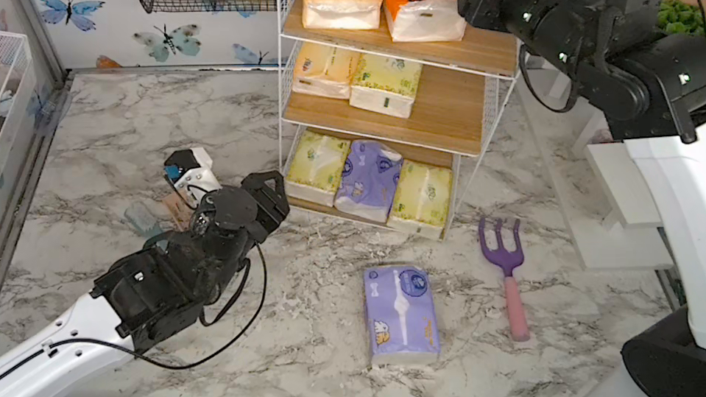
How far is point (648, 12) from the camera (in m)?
0.422
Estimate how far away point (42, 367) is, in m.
0.458
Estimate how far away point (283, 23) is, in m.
0.715
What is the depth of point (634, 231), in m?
0.962
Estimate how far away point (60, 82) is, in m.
1.243
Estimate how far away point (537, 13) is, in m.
0.493
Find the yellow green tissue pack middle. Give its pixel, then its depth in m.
(378, 84), 0.800 m
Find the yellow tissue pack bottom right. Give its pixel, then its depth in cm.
(423, 194), 96.6 cm
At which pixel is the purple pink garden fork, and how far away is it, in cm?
(508, 258), 95.6 cm
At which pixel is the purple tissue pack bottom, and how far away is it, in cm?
(369, 184), 98.1 cm
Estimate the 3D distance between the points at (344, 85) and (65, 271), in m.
0.564
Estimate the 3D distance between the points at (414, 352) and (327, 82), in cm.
41.3
